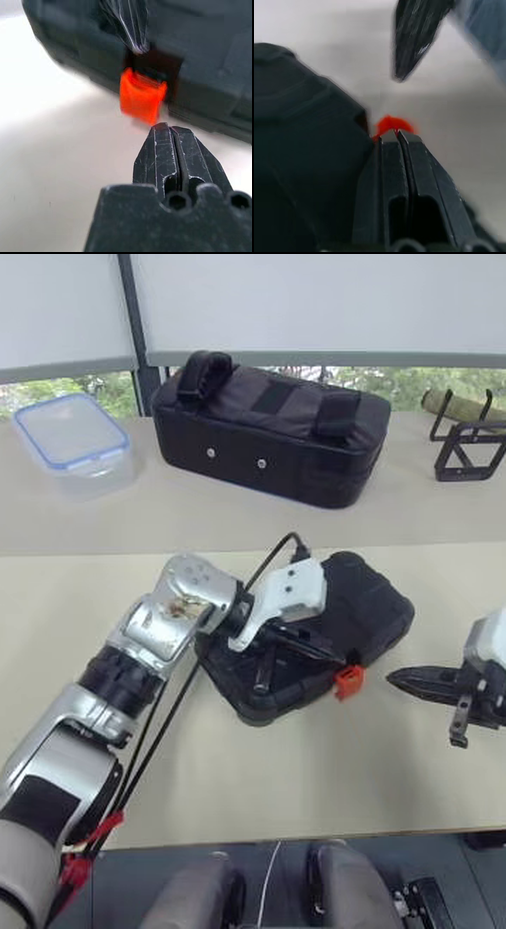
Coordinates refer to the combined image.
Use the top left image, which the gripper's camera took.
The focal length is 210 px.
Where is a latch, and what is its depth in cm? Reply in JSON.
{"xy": [141, 95], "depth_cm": 12.8}
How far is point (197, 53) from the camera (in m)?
0.117
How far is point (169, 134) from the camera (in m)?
0.079
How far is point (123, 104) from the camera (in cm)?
14.1
